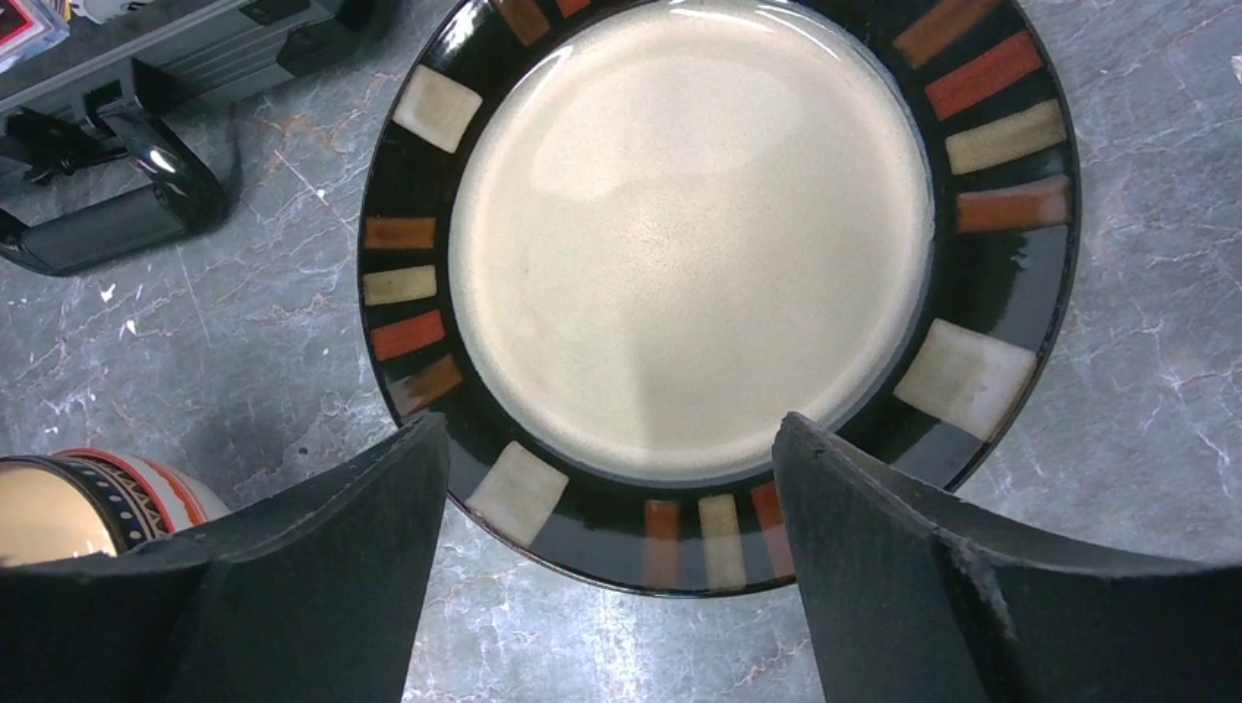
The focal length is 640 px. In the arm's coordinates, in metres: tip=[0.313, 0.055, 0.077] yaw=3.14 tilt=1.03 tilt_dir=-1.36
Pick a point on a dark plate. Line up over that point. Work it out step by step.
Dark plate: at (618, 535)
Going straight down, the gripper lands at: (674, 423)
Gap right in the image ≈ -0.015 m
Gap up in the image ≈ -0.034 m
Image right, in the arm's axes = (cos(yaw), sin(yaw)) = (cos(3.14), sin(3.14)) = (-1.000, 0.002)
Image up, in the arm's axes = (-sin(yaw), cos(yaw)) = (-0.002, -1.000)
Move = gap right × image right + gap up × image up = -0.015 × (-1.000, 0.002) + (-0.034) × (-0.002, -1.000) = (0.015, 0.034) m
New position = tip + move = (0.313, 0.055) + (0.015, 0.034) = (0.328, 0.089) m
Distance to move = √(0.015² + 0.034²) = 0.037 m
Lined up before the move (within 0.02 m)? 0.037 ≥ 0.02, so no
